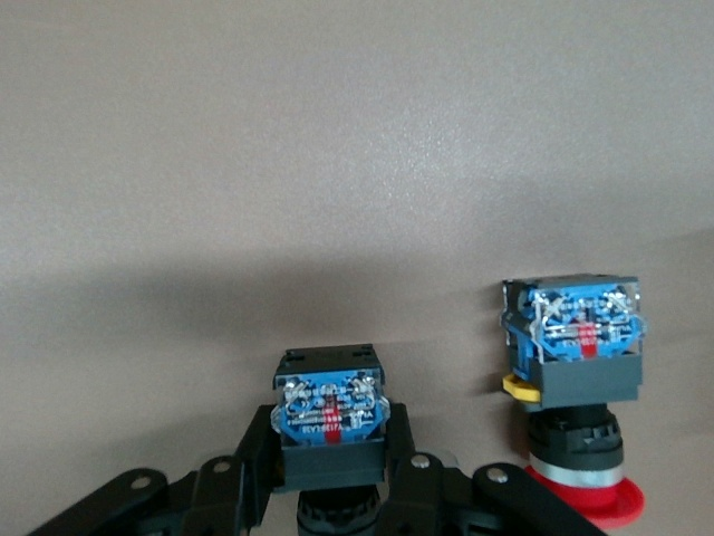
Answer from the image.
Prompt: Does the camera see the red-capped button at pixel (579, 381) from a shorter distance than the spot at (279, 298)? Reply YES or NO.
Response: YES

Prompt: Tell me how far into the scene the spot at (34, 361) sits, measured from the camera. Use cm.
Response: Around 15.3 cm

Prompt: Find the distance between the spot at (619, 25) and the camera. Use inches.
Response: Around 5.9 in

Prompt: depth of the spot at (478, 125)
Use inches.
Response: Around 6.0 in

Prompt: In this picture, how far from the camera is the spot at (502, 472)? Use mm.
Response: Around 107 mm

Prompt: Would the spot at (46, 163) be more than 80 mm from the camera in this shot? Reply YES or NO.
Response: YES

